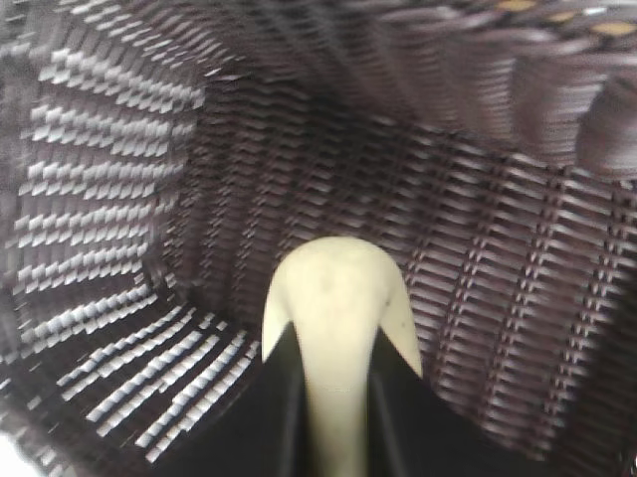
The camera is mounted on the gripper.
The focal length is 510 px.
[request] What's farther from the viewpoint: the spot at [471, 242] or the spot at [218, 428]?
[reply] the spot at [471, 242]
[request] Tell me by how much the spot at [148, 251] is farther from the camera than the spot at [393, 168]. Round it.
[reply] 4 cm
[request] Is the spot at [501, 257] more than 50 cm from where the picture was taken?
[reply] no
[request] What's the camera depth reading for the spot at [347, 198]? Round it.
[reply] 22 cm
